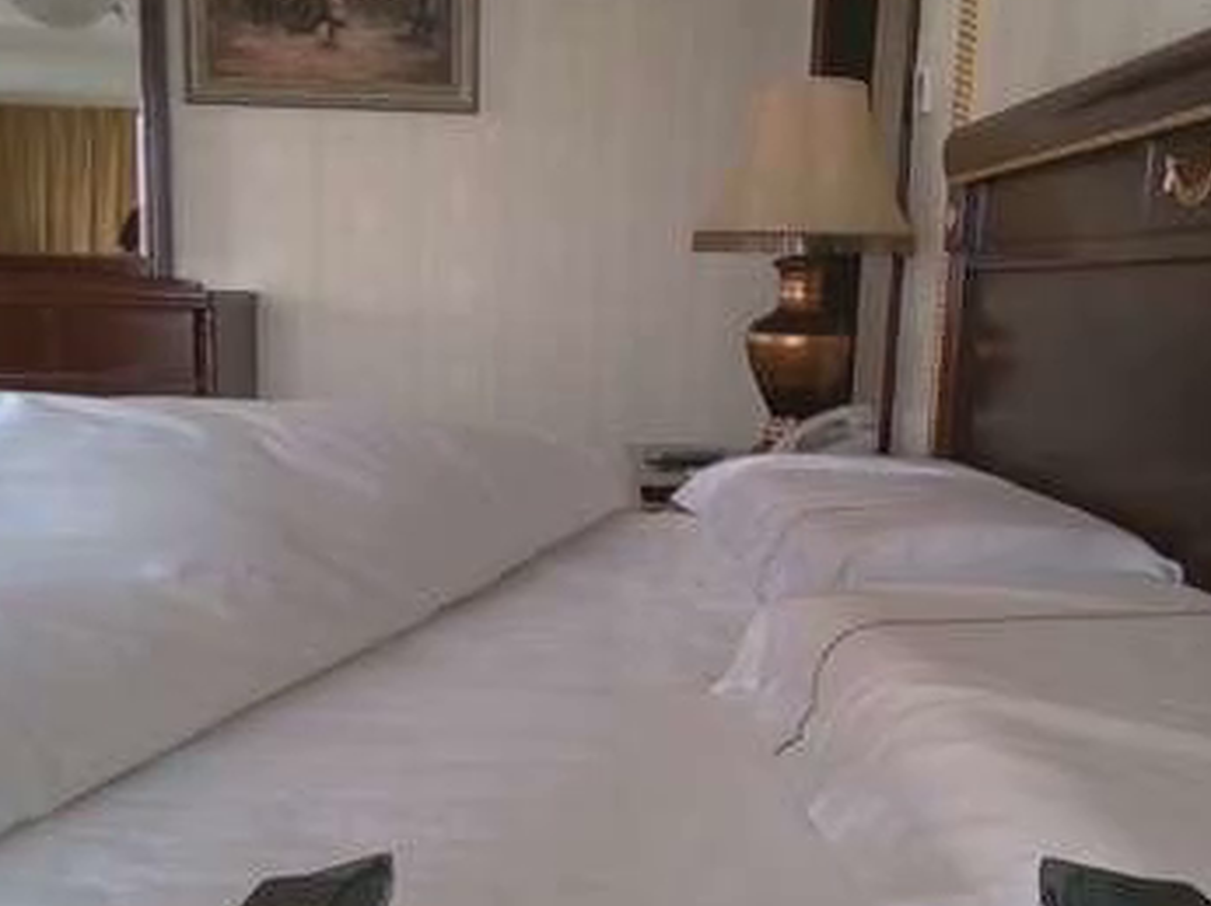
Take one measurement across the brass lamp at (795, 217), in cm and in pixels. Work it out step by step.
Physical span ~ 57.7 cm
Edges: (758, 96), (846, 380)
Span in the image = sqrt((846 - 758)**2 + (380 - 96)**2) = 297 px
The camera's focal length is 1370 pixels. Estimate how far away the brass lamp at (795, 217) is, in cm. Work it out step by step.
Distance = focal length * physical span / span in the image = 1370 * 57.7 / 297 = 266.2 cm
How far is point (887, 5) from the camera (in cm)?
287.7
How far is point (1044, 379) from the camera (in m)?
1.880
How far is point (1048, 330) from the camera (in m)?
1.865
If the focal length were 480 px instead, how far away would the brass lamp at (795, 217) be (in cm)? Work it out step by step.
Distance = focal length * physical span / span in the image = 480 * 57.7 / 297 = 93.3 cm
